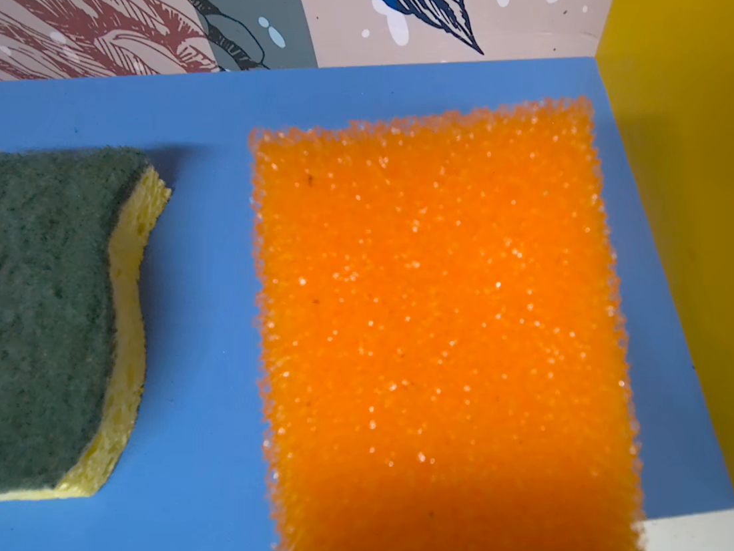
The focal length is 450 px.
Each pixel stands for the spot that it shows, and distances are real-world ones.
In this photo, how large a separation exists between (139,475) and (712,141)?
20.5cm

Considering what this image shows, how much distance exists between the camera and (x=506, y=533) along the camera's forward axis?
70mm

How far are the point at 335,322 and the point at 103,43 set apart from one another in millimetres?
462

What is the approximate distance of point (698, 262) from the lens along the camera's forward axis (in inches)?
5.29

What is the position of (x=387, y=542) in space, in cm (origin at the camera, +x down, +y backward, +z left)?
(4.2, -7.4, -0.4)

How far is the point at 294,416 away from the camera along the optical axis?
0.275ft

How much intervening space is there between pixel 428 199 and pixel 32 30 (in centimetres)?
49.5

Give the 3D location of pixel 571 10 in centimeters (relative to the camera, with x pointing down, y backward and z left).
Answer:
(-19.4, -34.1, -16.0)

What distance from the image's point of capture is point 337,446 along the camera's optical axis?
3.14 inches

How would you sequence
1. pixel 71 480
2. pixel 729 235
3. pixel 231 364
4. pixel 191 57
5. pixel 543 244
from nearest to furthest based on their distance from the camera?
pixel 543 244
pixel 729 235
pixel 71 480
pixel 231 364
pixel 191 57

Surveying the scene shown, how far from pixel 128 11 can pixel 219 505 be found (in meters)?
0.405

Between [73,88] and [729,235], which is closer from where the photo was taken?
[729,235]

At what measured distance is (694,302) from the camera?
0.137m

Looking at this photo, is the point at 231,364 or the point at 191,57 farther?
the point at 191,57

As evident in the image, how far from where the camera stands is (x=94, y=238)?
0.169m

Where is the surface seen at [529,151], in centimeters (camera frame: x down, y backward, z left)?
(-2.2, -8.4, -3.1)

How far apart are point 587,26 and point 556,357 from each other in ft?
1.209

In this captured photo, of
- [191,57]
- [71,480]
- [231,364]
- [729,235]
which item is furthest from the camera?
[191,57]

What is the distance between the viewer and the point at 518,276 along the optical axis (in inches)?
3.07

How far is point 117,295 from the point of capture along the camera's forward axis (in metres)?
0.168

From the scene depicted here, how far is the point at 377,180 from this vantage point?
8.9cm

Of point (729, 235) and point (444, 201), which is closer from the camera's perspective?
point (444, 201)

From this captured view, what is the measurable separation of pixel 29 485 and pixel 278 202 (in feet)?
0.349
